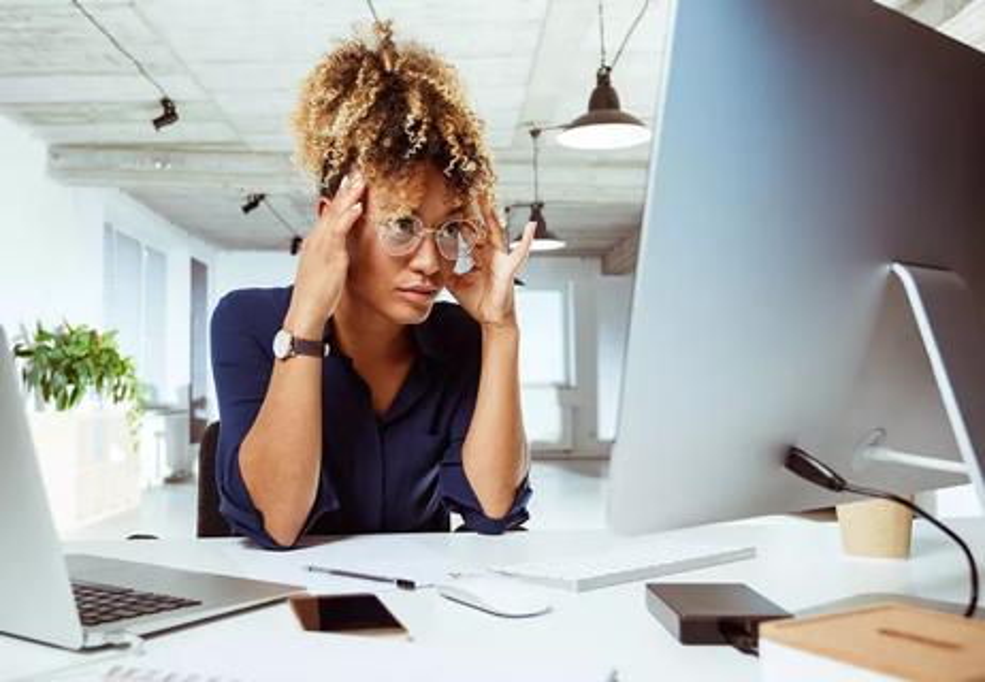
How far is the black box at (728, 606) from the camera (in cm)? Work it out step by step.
Edges: (651, 613), (789, 613)
Real size parallel to the image plane ≈ 12.3 cm
Size in pixels = 789 − 651 = 138 px
Focal length ≈ 860 px
Distance = focal length × real size ÷ size in pixels = 860 × 12.3 ÷ 138 = 76.7 cm
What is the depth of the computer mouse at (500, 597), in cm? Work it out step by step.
Edges: (443, 581), (550, 611)
Real size parallel to the image plane ≈ 11.2 cm
Size in pixels = √((550 − 443)² + (611 − 581)²) = 111 px
Distance = focal length × real size ÷ size in pixels = 860 × 11.2 ÷ 111 = 86.8 cm
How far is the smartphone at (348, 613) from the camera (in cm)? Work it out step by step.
Edges: (290, 599), (405, 632)
Real size parallel to the image plane ≈ 11.0 cm
Size in pixels = √((405 − 290)² + (632 − 599)²) = 120 px
Distance = focal length × real size ÷ size in pixels = 860 × 11.0 ÷ 120 = 78.8 cm
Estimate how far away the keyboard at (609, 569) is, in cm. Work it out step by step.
Edges: (523, 580), (754, 548)
Real size parallel to the image plane ≈ 28.1 cm
Size in pixels = √((754 − 523)² + (580 − 548)²) = 233 px
Distance = focal length × real size ÷ size in pixels = 860 × 28.1 ÷ 233 = 103.7 cm
